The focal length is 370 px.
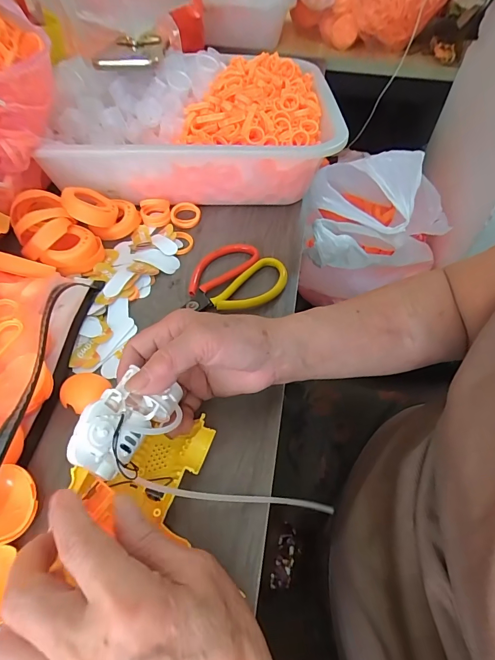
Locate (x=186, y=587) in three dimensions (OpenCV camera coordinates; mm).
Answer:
(-26, 112, 160)

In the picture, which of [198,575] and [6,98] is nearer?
[198,575]

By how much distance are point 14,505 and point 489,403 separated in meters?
0.29

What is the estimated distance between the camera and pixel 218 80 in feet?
1.52

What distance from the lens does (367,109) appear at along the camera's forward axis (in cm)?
86.3

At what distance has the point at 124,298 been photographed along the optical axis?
363 millimetres

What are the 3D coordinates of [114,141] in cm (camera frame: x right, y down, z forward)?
(-16.3, -23.0, 45.0)

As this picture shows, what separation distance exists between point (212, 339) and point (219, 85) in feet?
1.27

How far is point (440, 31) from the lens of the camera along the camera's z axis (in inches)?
32.83

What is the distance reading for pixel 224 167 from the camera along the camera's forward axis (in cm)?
40.2

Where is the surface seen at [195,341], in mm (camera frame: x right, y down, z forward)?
(-32, 7, 230)

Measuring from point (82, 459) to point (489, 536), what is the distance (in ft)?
0.69

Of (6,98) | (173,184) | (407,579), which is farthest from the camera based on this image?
(173,184)

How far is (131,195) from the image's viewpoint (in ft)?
1.47

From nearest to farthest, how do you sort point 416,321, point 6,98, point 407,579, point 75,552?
1. point 75,552
2. point 407,579
3. point 416,321
4. point 6,98

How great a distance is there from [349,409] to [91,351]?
0.28 meters

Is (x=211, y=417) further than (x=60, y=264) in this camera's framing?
No

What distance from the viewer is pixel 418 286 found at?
31.6 centimetres

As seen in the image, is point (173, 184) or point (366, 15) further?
point (366, 15)

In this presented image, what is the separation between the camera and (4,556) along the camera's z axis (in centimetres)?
22.0

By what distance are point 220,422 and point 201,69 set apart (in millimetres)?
453

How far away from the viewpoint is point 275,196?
453 millimetres

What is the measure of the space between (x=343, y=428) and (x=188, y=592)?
0.949 feet
